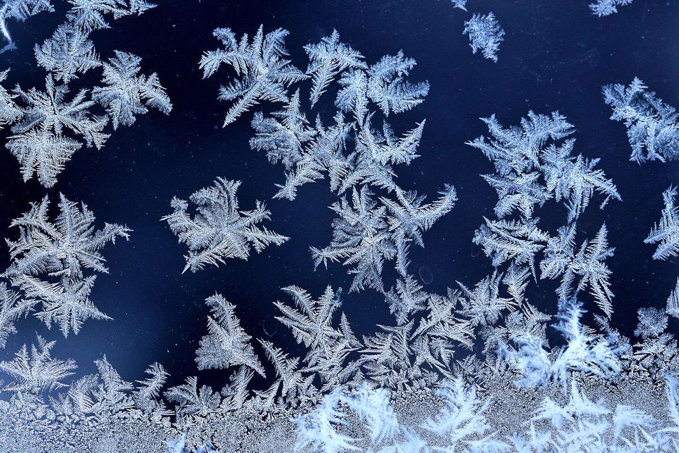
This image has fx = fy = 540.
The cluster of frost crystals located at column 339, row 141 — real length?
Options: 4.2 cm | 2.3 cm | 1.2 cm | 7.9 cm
4.2 cm
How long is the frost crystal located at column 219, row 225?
1.9 cm.
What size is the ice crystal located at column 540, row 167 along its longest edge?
2.4 cm.
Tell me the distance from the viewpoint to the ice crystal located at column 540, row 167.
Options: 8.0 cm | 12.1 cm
8.0 cm
